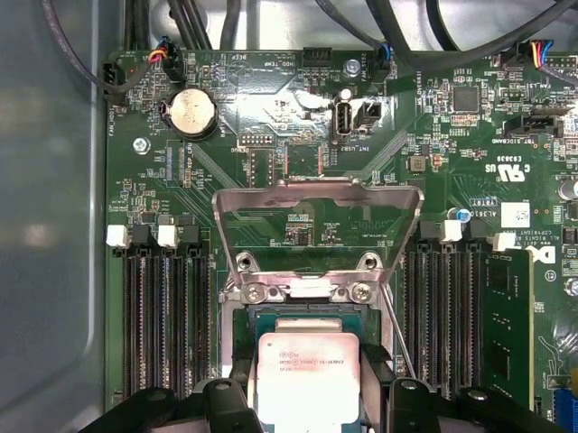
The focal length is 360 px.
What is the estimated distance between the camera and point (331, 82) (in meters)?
0.162

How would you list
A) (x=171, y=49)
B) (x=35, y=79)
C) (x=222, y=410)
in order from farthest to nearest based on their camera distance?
1. (x=171, y=49)
2. (x=35, y=79)
3. (x=222, y=410)

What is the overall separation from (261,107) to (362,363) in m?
0.119

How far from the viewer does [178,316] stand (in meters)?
0.158

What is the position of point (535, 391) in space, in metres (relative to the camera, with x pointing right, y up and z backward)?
(0.112, -0.077, -0.160)

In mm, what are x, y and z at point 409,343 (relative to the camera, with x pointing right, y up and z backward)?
(54, -54, -159)

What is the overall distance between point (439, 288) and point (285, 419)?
87mm

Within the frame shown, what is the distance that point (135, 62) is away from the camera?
0.162 meters

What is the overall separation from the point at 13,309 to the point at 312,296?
0.106 meters

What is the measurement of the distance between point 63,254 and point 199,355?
70mm

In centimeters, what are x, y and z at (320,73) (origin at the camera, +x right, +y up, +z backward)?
(1.5, 6.8, -16.2)

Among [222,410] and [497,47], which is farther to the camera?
[497,47]

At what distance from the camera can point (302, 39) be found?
0.176 metres

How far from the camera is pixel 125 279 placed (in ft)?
0.514

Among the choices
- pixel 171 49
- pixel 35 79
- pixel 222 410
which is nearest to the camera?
pixel 222 410

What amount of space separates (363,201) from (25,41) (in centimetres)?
13.7

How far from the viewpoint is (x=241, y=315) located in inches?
6.25

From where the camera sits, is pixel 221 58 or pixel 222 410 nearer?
pixel 222 410

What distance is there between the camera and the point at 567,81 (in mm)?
161

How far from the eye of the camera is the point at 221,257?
16.1 cm

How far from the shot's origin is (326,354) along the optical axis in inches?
5.93

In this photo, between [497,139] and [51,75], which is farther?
[497,139]

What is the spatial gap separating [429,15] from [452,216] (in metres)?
0.097
